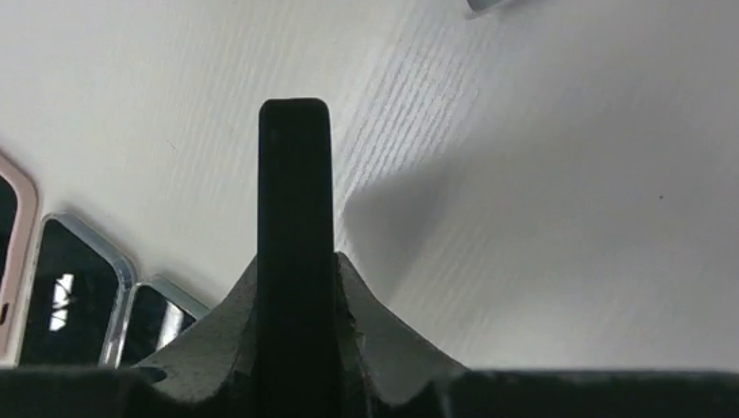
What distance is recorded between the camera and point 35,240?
0.342 m

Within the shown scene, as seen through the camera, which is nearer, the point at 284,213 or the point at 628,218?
the point at 284,213

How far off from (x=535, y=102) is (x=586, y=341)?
8.8 centimetres

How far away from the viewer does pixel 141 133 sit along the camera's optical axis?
11.61 inches

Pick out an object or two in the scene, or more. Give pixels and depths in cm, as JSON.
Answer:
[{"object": "phone", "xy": [72, 294], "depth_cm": 32.6}]

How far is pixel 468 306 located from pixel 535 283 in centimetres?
2.7

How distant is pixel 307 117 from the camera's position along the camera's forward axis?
0.343ft

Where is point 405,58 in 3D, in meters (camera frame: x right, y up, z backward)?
(0.014, 0.059, -0.230)

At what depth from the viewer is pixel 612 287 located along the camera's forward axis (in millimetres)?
213

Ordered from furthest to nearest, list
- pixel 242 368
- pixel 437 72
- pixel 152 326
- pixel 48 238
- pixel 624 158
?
1. pixel 48 238
2. pixel 152 326
3. pixel 437 72
4. pixel 624 158
5. pixel 242 368

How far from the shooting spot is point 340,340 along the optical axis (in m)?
0.091

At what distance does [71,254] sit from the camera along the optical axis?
320 millimetres

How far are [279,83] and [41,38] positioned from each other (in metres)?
0.166

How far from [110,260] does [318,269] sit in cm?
24.9

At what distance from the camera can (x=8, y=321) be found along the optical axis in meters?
0.370

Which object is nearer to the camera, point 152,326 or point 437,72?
point 437,72

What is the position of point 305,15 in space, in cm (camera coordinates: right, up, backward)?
(-2.7, 8.2, -24.4)

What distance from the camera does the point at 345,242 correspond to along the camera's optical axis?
254 millimetres
